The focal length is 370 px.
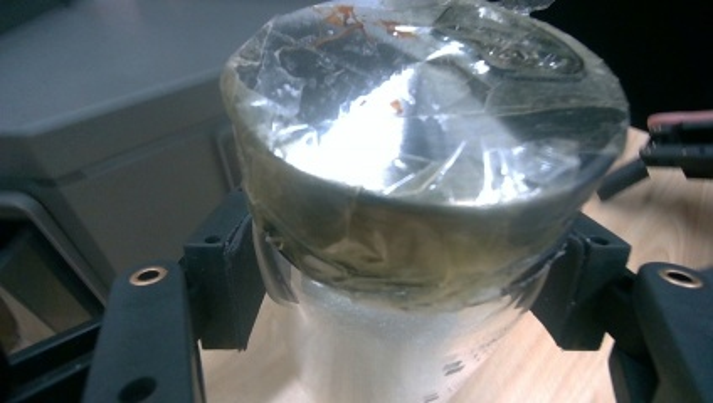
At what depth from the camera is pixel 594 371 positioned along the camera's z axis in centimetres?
20.1

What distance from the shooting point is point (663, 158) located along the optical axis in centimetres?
24.4

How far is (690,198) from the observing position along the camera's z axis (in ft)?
0.881

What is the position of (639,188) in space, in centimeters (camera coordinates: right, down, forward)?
(21.5, -1.0, 27.5)

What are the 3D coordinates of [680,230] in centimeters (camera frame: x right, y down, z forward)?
(21.8, 2.0, 24.4)

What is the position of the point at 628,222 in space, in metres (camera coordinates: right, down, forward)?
(0.185, 0.014, 0.248)

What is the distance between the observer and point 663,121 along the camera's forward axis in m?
0.248

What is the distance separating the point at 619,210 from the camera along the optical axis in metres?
0.257

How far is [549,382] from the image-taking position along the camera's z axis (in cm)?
19.6

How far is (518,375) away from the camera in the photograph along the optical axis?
0.649ft

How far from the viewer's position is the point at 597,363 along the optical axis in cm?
20.4

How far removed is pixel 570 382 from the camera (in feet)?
0.643
